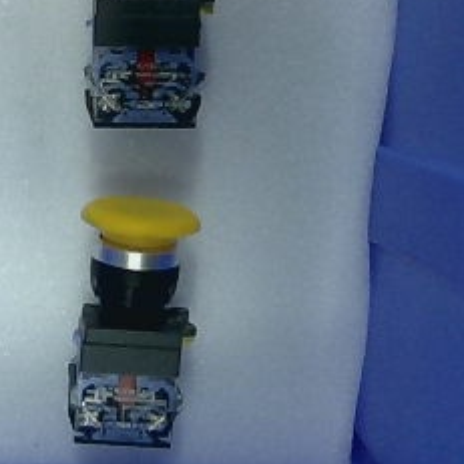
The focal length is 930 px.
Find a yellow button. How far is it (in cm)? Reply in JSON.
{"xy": [131, 221], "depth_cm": 29.3}
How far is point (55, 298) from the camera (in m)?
0.326
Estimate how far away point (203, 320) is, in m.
0.329
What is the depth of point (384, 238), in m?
0.309
